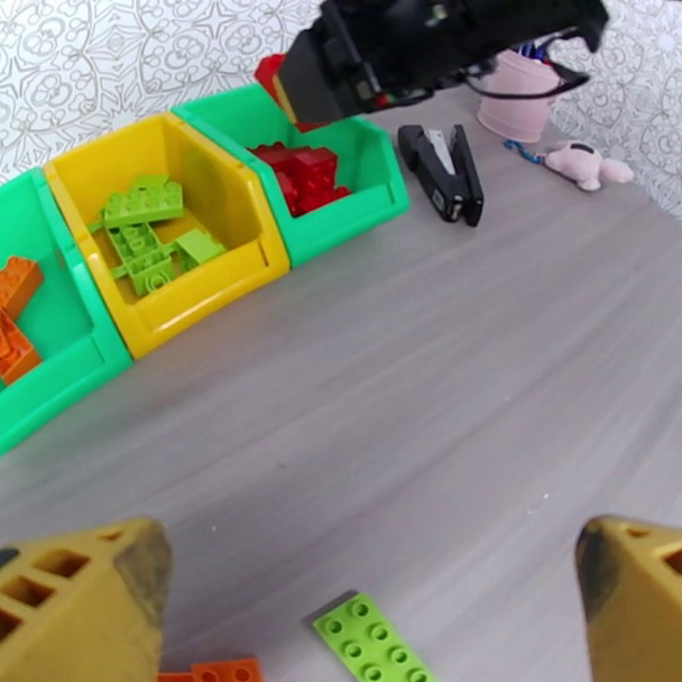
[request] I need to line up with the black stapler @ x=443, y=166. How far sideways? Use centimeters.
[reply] 7.7 centimeters to the right.
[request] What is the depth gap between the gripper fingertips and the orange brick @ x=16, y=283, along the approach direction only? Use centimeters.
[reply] 20.1 centimeters.
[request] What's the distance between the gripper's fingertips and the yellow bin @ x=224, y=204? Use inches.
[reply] 11.0 inches.
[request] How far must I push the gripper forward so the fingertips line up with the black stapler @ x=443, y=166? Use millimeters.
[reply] 388 millimeters.
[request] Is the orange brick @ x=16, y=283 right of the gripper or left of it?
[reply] Left.
